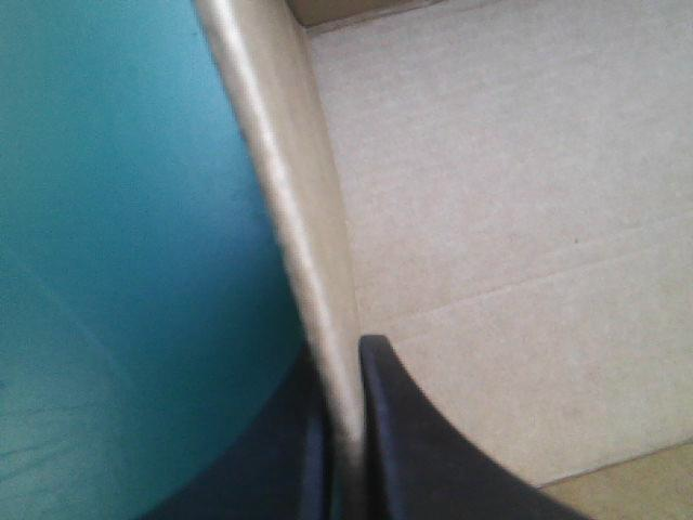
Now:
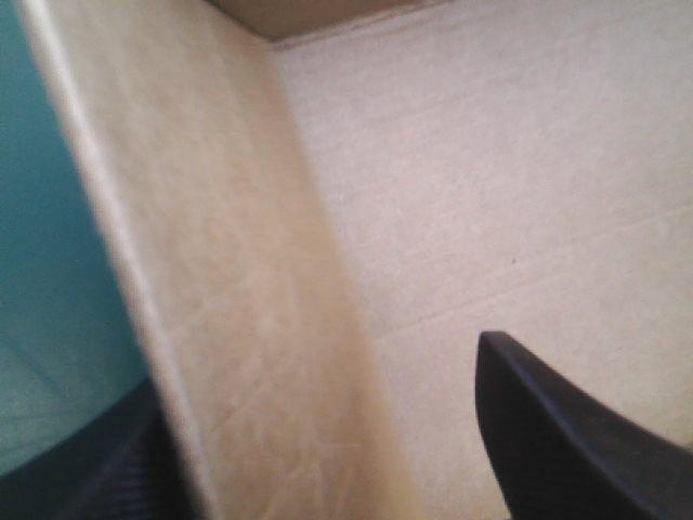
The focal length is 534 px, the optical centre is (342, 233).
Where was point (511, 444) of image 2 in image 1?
on the gripper
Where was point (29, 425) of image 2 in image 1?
[73, 419]
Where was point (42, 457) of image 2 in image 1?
on the gripper
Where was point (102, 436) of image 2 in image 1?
on the gripper
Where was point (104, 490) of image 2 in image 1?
on the gripper
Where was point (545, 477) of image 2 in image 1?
on the gripper
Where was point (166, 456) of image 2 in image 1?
on the gripper
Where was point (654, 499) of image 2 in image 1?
on the gripper
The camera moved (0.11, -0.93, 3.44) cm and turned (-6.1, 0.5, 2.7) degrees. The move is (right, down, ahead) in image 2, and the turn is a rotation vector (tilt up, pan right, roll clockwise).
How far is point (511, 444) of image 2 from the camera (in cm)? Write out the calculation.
Match in image 1: it moves with the camera, so can't triangulate
Depth ≈ 9.9 cm
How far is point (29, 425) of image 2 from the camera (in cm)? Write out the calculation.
Match in image 1: (73, 419)
Lens distortion: small
Without the rotation = (73, 419) rotated by (6.1, -0.5, -2.7) degrees = (83, 370)
Shift in y = 370 - 425 = -55 px
Pixels from centre = 370 - 233 = 137 px
Depth = (focal length · move down - pixels from centre · move ahead) / shift = (534 · (-0.93) - 137 · 3.44) / (-55) = (-496.62 - 471.28) / (-55) = -967.9 / (-55) = 17.6 cm
